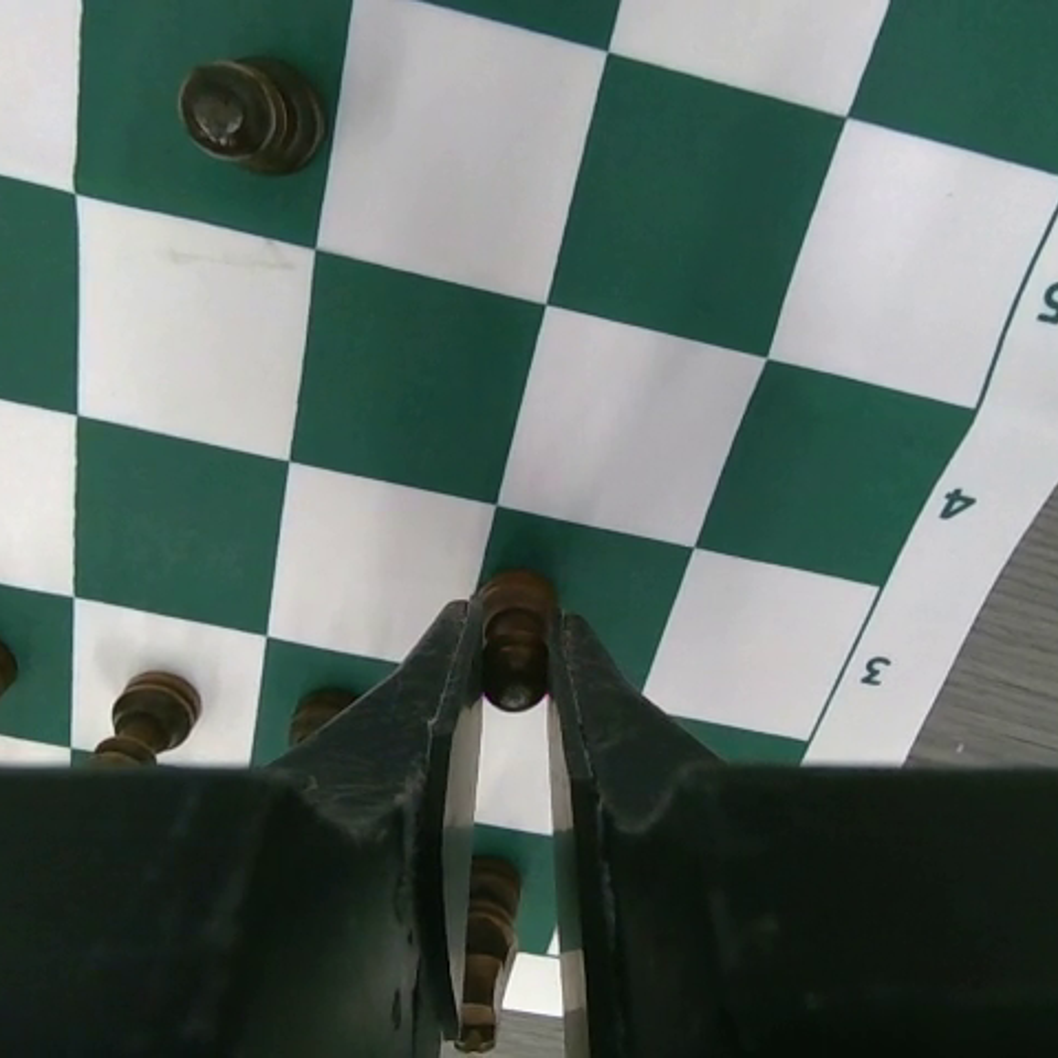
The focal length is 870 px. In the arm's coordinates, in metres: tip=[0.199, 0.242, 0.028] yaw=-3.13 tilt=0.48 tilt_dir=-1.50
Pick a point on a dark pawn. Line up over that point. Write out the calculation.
Dark pawn: pixel (516, 633)
Going straight down, the gripper lands at: (514, 632)
Gap right in the image ~ 0.001 m
Gap up in the image ~ 0.004 m
Image right, in the arm's axes = (cos(yaw), sin(yaw)) = (cos(-3.13), sin(-3.13)) = (-1.000, -0.012)
Image up, in the arm's axes = (-sin(yaw), cos(yaw)) = (0.012, -1.000)
Move = gap right * image right + gap up * image up = 0.001 * (-1.000, -0.012) + 0.004 * (0.012, -1.000) = (-0.001, -0.004) m
Goal = tip + move = (0.199, 0.242) + (-0.001, -0.004) = (0.198, 0.238) m
Length of the move = sqrt((-0.001)**2 + (-0.004)**2) = 0.004 m
Lined up already (within 0.02 m)? 0.004 < 0.02, so yes
